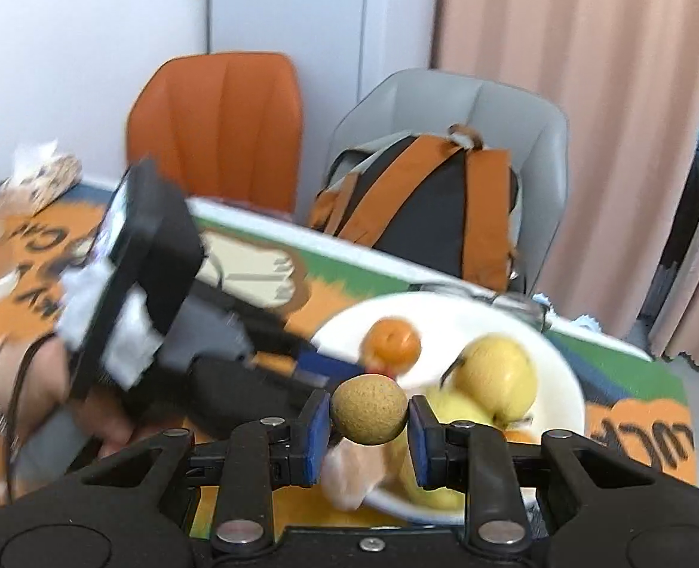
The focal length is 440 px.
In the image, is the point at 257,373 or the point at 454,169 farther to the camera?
the point at 454,169

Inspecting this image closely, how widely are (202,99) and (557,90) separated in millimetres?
1045

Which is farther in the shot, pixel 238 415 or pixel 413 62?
pixel 413 62

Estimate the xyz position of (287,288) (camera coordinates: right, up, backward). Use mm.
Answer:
(-63, -5, -444)

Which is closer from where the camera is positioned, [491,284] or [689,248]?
[491,284]

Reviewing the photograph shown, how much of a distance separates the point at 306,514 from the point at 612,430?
24.8 cm

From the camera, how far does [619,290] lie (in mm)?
1379

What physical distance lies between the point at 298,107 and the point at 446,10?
650mm

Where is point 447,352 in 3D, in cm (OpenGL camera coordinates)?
(8.0, -5.5, -35.5)

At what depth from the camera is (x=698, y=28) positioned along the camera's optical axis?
0.836 metres

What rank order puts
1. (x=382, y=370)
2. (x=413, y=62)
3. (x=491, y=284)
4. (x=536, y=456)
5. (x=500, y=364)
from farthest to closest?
(x=413, y=62)
(x=491, y=284)
(x=382, y=370)
(x=500, y=364)
(x=536, y=456)

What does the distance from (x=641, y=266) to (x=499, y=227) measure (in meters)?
1.007

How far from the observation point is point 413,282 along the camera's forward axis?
462mm

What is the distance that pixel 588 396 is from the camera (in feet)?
1.093

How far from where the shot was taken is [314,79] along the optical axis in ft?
3.434

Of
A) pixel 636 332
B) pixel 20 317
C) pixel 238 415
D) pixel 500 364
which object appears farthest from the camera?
pixel 636 332

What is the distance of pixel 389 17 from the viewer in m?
0.923

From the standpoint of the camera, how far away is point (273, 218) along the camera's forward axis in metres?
1.075

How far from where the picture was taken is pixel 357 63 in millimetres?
987

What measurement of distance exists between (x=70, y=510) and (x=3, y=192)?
0.724 metres

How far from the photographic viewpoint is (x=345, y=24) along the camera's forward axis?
3.109ft

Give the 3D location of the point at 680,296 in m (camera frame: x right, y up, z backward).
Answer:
(1.160, -0.036, -1.253)

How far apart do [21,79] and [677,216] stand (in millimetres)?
1912
